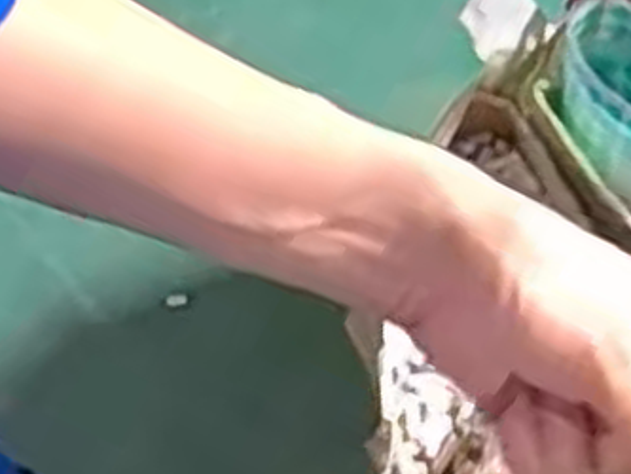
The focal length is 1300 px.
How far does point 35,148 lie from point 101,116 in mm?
20

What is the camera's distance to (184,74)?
38.5cm

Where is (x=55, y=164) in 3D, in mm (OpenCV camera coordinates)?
(-73, -21, 381)

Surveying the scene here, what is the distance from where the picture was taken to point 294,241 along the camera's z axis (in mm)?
374

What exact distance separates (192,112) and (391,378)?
0.24m

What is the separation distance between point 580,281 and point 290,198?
8.5cm

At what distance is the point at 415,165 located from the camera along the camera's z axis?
36.9cm

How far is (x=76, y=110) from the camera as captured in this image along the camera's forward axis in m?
0.38

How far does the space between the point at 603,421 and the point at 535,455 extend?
1.09 inches

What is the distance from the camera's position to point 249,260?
39.0cm

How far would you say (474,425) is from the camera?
2.052 feet

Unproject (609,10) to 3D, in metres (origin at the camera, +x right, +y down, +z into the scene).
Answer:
(0.139, -0.108, 0.605)

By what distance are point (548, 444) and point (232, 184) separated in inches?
4.60

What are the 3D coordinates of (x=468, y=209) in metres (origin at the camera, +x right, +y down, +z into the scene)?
(0.043, -0.008, 0.362)

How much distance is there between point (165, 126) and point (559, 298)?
12.2cm

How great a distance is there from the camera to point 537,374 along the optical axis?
1.188ft

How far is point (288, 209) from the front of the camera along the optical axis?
37.2 cm

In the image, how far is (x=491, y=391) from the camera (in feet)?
1.25
